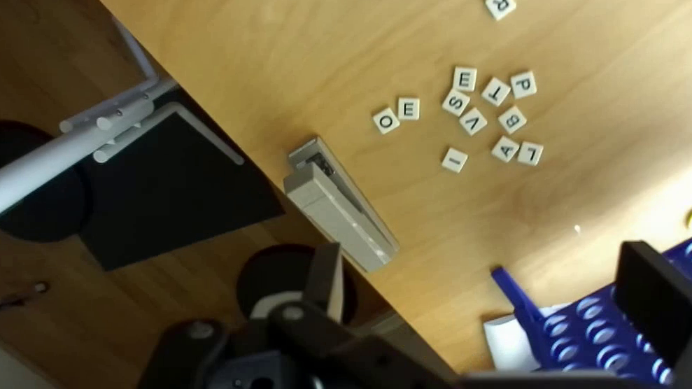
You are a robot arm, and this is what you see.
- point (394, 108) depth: 46 centimetres.
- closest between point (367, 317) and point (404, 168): Point (404, 168).
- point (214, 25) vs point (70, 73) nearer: Point (214, 25).
